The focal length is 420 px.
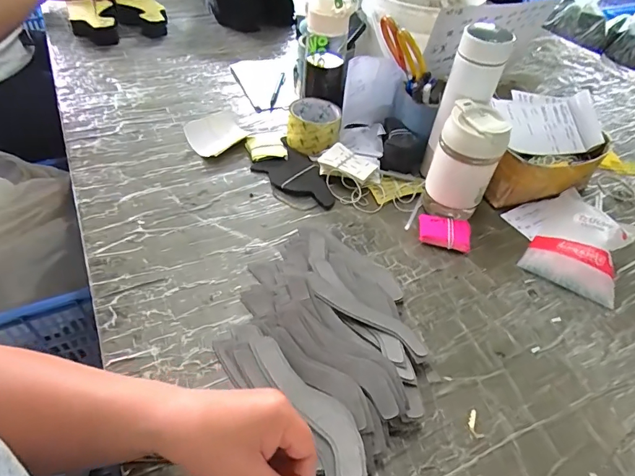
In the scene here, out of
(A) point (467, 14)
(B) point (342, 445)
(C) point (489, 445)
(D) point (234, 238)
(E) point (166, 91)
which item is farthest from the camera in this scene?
(E) point (166, 91)

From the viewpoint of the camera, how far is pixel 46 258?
0.771 metres

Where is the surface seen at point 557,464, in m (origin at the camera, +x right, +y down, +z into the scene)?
(0.226, 0.213, 0.394)

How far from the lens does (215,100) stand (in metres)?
0.800

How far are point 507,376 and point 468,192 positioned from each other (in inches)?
9.58

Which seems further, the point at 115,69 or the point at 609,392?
the point at 115,69

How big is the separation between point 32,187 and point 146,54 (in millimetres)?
376

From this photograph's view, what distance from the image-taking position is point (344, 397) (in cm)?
39.6

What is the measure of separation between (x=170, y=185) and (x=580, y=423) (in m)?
0.588

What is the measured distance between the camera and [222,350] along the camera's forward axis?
43.6cm

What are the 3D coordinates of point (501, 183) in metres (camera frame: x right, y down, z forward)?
(0.269, -0.079, 0.610)

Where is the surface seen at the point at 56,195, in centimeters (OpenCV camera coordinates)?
(-51.2, -8.3, 81.9)

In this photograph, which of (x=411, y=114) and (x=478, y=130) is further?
(x=411, y=114)

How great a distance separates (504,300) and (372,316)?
0.601ft

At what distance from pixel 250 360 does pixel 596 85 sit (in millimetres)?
993

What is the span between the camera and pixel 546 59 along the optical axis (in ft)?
3.274

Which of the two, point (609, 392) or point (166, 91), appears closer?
point (609, 392)

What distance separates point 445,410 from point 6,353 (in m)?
0.398

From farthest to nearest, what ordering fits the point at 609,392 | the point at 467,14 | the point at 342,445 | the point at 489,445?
the point at 467,14 → the point at 609,392 → the point at 489,445 → the point at 342,445

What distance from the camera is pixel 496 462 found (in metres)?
0.392

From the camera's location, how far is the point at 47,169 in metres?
0.869

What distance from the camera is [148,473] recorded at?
35.9 centimetres

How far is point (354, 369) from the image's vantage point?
0.406 meters
